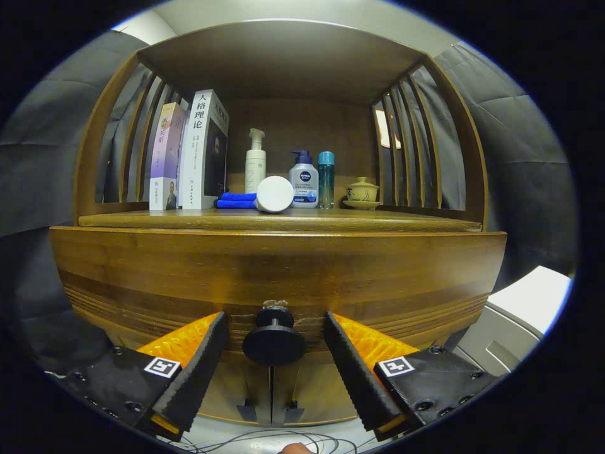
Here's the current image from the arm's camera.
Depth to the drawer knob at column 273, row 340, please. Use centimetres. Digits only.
10.7
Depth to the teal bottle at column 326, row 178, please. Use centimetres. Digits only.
42.3
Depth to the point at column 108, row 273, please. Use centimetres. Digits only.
11.7
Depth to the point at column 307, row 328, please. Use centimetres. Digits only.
14.1
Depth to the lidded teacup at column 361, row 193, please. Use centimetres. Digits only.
43.6
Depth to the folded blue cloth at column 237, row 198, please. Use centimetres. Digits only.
34.0
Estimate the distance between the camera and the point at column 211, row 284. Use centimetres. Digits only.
12.9
